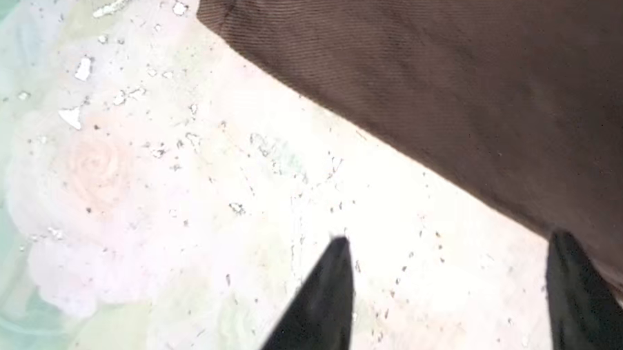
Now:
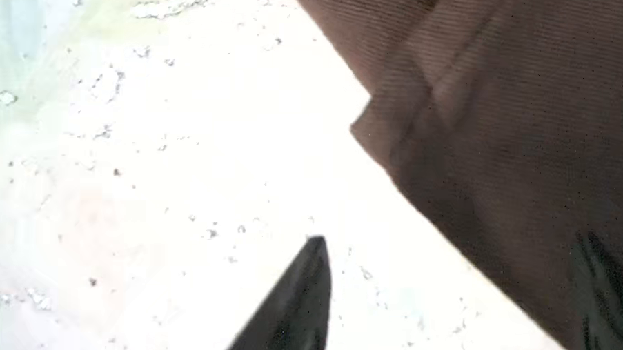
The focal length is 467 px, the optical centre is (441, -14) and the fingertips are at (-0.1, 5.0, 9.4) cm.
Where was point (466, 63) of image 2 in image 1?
out of view
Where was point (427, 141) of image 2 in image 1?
[245, 13]
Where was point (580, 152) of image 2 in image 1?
[354, 2]
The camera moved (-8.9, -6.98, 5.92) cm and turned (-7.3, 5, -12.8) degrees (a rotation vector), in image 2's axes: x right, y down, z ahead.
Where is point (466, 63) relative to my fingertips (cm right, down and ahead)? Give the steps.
Match in image 1: out of view, so can't triangulate
Depth by eye ≈ 12.6 cm
Right of the camera ≈ 0.7 cm
Down from the camera ≈ 1.9 cm
Offset = (right, down, depth) - fingertips = (0.7, 1.9, 12.6) - (-0.1, 5.0, 9.4) = (0.8, -3.1, 3.2) cm
Would the fingertips close on that exact spot? no
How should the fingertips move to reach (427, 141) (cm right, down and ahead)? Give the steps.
Match in image 1: (245, 13)
Lens distortion: small
With the camera's turn undone = (245, 13) rotated by (7.3, -5, 12.8) degrees = (199, -97)
Disparity in y = -97 - 141 = -238 px
Pixels from centre = -97 - (-14) = -83 px
Depth = (focal length · move down - pixels from centre · move ahead) / disparity = (467 · (-6.98) - (-83) · 5.92) / (-238) = (-3259.66 - (-491.36)) / (-238) = -2768.3 / (-238) = 11.6 cm
Right of the camera ≈ -0.3 cm
Down from the camera ≈ 3.6 cm
Offset = (right, down, depth) - fingertips = (-0.3, 3.6, 11.6) - (-0.1, 5.0, 9.4) = (-0.2, -1.4, 2.2) cm
Would the fingertips close on that exact spot? no
